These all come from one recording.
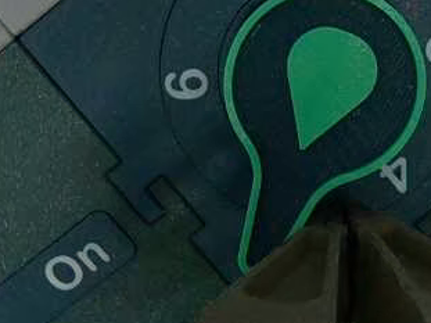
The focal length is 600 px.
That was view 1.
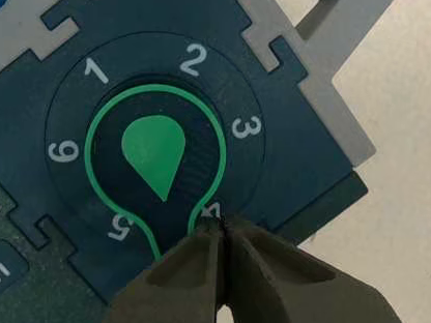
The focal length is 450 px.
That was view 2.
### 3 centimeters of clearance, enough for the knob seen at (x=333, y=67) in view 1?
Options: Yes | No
Yes

